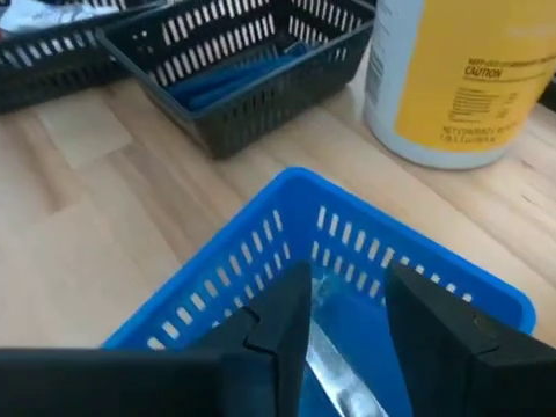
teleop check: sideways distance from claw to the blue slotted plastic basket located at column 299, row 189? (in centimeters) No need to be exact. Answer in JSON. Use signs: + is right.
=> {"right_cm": -2}
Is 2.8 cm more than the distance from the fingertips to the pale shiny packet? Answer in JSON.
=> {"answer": false}
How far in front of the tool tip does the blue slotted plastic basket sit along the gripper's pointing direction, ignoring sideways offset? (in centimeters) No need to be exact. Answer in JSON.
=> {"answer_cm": 6}
